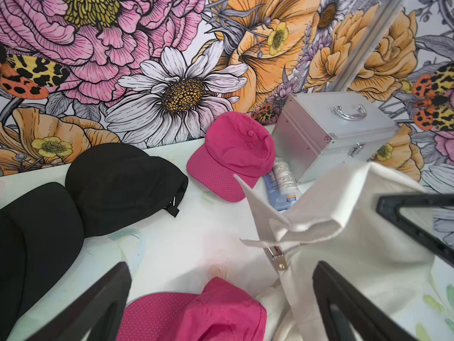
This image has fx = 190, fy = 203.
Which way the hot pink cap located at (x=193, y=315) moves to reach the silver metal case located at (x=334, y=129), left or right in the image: right.
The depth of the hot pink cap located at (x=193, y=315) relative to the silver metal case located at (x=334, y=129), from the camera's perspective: closer.
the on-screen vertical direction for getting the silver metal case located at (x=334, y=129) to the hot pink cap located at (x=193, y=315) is down
